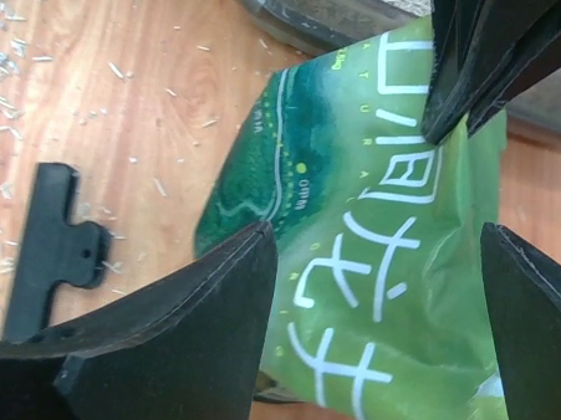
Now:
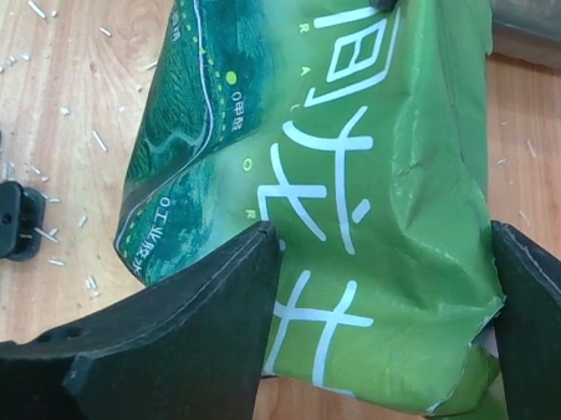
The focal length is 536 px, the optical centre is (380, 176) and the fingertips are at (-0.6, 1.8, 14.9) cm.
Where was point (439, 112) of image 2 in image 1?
[469, 230]
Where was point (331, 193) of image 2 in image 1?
[374, 272]
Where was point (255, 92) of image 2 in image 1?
[320, 182]
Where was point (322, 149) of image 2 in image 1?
[377, 242]
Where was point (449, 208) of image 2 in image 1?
[465, 296]
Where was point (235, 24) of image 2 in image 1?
[310, 129]
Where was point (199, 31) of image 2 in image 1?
[279, 129]
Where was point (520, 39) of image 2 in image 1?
[520, 124]
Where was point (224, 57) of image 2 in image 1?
[297, 152]
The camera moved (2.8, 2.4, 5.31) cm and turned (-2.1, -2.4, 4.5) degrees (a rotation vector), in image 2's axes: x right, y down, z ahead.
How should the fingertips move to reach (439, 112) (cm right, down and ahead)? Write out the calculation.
Same point in image 1: (469, 230)
Lens distortion: small
Without the rotation = (469, 230) rotated by (2.1, 2.4, -4.5) degrees = (495, 203)
Parallax in y = 203 - 112 = 91 px
Pixels from centre = 203 - 176 = 27 px
Depth = (focal length * move down - pixels from centre * move ahead) / parallax = (536 * 2.4 - 27 * 5.31) / 91 = (1286.4 - 143.37) / 91 = 1143.03 / 91 = 12.6 cm
Right of the camera = (x - centre x) * depth / focal length = (439 - 380) * 12.6 / 536 = 1.4 cm
Down from the camera = (y - centre y) * depth / focal length = (112 - 176) * 12.6 / 536 = -1.5 cm
Offset = (right, down, depth) - fingertips = (1.4, -1.5, 12.6) - (-0.6, 1.8, 14.9) = (2.0, -3.3, -2.3) cm
Between the fingers? no
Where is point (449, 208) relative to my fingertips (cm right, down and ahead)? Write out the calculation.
Same point in image 1: (465, 296)
Lens distortion: small
Without the rotation = (465, 296) rotated by (2.1, 2.4, -4.5) degrees = (496, 269)
Parallax in y = 269 - 208 = 61 px
Pixels from centre = 269 - 176 = 93 px
Depth = (focal length * move down - pixels from centre * move ahead) / parallax = (536 * 2.4 - 93 * 5.31) / 61 = (1286.4 - 493.83) / 61 = 792.57 / 61 = 13.0 cm
Right of the camera = (x - centre x) * depth / focal length = (449 - 380) * 13.0 / 536 = 1.7 cm
Down from the camera = (y - centre y) * depth / focal length = (208 - 176) * 13.0 / 536 = 0.8 cm
Offset = (right, down, depth) - fingertips = (1.7, 0.8, 13.0) - (-0.6, 1.8, 14.9) = (2.3, -1.0, -1.9) cm
Between the fingers? no
